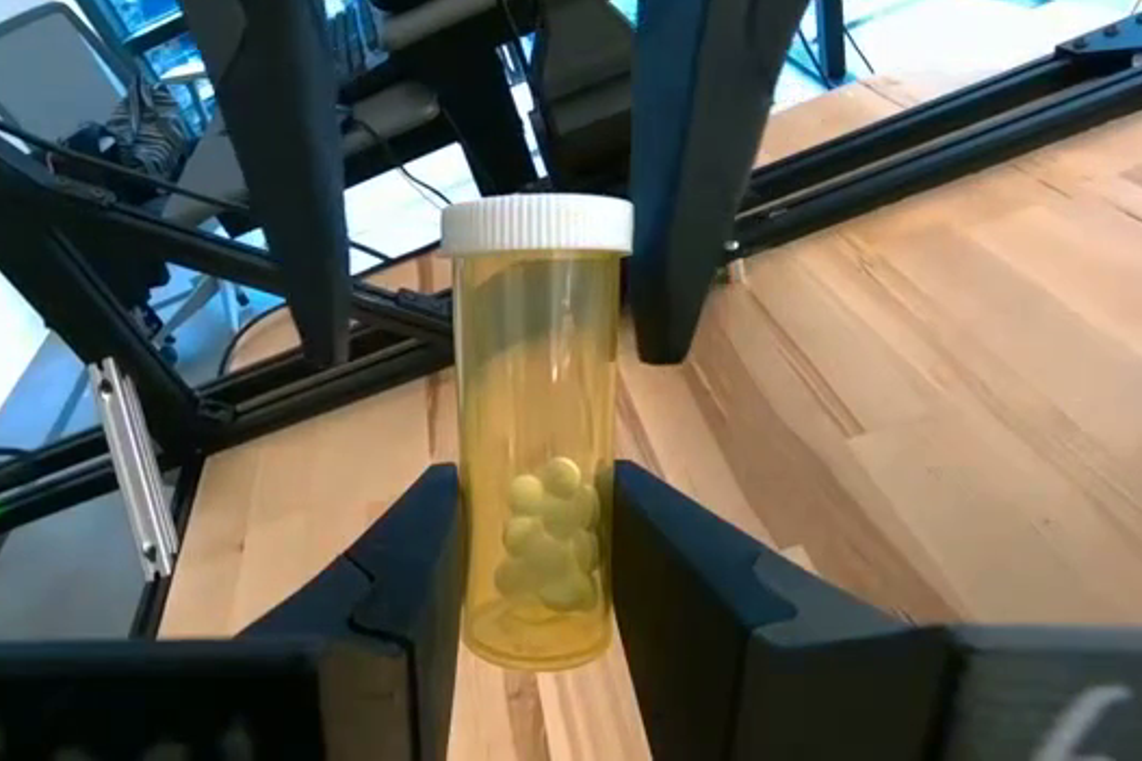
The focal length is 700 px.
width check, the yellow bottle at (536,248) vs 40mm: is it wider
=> no
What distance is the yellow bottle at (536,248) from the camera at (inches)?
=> Maybe 3.5in.
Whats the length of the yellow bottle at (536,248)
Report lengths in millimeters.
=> Roughly 63mm.
